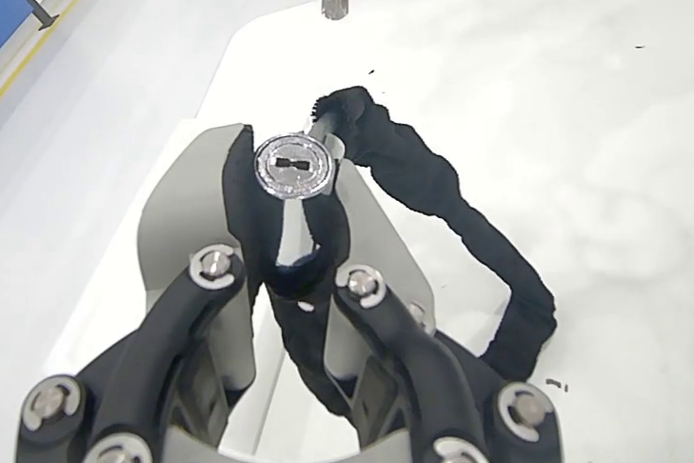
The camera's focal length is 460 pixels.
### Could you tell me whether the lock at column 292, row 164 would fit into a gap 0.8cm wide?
no

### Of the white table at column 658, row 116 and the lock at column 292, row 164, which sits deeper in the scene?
the white table

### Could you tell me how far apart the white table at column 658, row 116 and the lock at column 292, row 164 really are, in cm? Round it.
38cm

